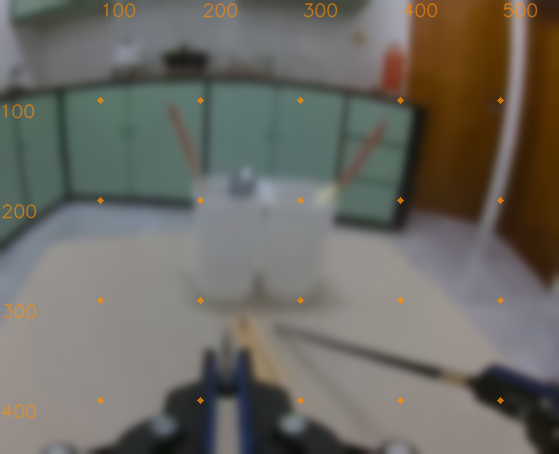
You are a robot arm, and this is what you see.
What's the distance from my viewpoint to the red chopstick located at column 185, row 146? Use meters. 0.37 m.
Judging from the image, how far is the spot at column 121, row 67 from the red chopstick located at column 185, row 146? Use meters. 1.89 m.
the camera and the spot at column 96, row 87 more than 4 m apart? No.
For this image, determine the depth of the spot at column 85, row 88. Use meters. 1.66 m.
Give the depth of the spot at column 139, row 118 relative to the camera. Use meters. 1.75 m.
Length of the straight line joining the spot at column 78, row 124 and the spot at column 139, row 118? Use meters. 0.41 m.
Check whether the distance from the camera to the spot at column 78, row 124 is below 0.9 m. No.
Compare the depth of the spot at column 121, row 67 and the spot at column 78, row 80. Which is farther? The spot at column 78, row 80.
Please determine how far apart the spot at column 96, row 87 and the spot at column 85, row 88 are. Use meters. 0.08 m.
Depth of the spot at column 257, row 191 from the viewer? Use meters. 0.38 m.
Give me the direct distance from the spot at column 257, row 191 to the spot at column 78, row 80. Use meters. 2.51 m.
